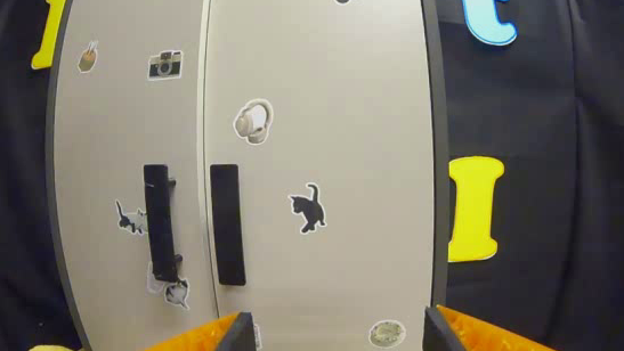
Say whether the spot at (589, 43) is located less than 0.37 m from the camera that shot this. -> No.
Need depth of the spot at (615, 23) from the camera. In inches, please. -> 26.3 in from the camera.
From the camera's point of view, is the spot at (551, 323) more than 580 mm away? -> Yes.
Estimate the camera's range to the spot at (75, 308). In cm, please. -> Around 41.9 cm.
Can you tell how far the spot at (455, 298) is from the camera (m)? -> The depth is 0.921 m.
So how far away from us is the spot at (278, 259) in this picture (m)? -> I'd estimate 0.397 m.
